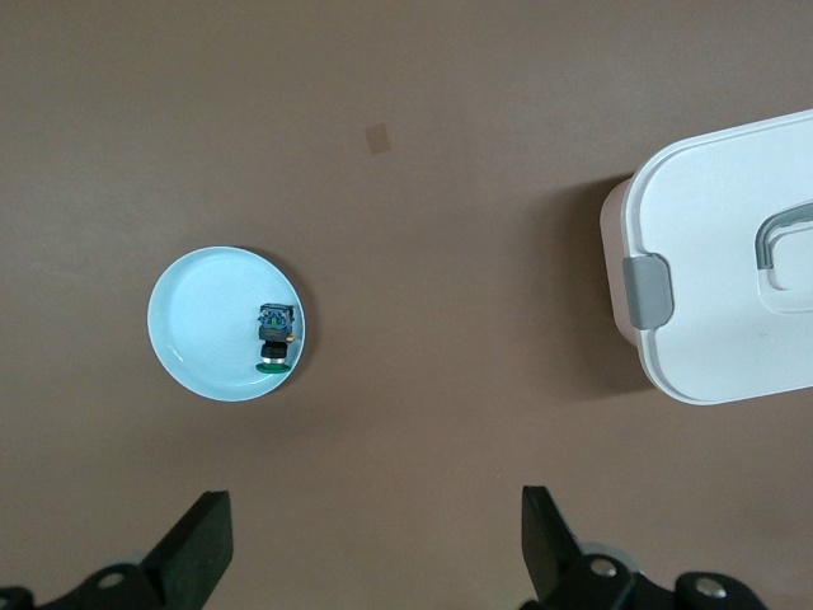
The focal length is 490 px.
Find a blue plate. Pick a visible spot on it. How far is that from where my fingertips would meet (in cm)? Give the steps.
Where the fingertips would meet: pixel (380, 496), depth ≈ 16.4 cm
Blue plate: pixel (205, 319), depth ≈ 58.3 cm
Forward = object depth − fingertip depth = 58.3 − 16.4 = 41.9 cm
Right of the fingertips ≈ -23.4 cm
Down from the fingertips ≈ -5.1 cm
Straight-line distance = √(forward² + right² + down²) = √(41.9² + (-23.4)² + (-5.1)²) = 48.3 cm
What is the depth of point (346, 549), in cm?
63.6
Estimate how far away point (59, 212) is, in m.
0.565
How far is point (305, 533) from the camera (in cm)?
63.3
